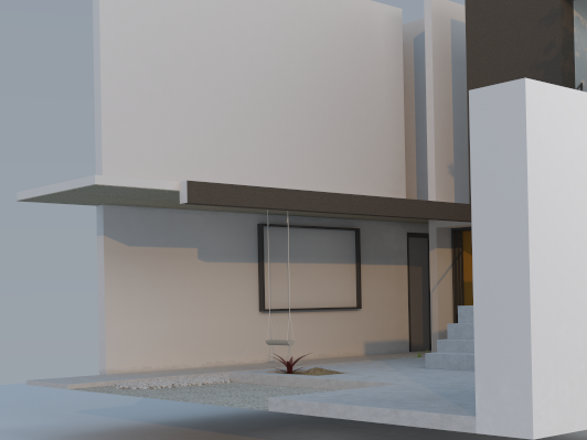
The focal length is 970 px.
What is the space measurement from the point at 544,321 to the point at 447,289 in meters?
9.44

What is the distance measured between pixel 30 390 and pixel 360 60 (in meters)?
8.90

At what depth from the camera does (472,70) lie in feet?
48.4

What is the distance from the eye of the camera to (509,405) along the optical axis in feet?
20.7

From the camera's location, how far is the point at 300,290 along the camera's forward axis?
14781 mm

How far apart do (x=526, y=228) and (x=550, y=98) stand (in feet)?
3.02

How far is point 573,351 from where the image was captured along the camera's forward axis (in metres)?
6.46

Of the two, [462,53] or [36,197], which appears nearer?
[36,197]

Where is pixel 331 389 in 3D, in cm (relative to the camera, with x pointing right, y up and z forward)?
(40, -178, 1013)

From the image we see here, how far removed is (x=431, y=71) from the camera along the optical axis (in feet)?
52.0

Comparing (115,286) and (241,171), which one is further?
(241,171)

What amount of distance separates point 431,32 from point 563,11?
2.76m

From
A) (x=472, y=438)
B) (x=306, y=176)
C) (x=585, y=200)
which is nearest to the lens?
(x=585, y=200)

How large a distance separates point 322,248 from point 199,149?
2.58m

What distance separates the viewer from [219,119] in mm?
14118

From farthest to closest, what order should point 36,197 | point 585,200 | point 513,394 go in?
point 36,197 → point 585,200 → point 513,394

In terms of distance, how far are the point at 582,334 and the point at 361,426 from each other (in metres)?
5.88

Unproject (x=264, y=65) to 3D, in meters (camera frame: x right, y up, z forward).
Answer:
(-0.42, 2.27, 14.71)

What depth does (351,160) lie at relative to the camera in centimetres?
1567

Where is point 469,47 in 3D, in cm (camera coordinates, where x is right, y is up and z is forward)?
(267, 261, 1483)

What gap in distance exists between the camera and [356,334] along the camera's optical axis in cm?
1546

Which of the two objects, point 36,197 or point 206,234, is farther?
point 206,234

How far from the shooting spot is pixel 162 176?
1346cm
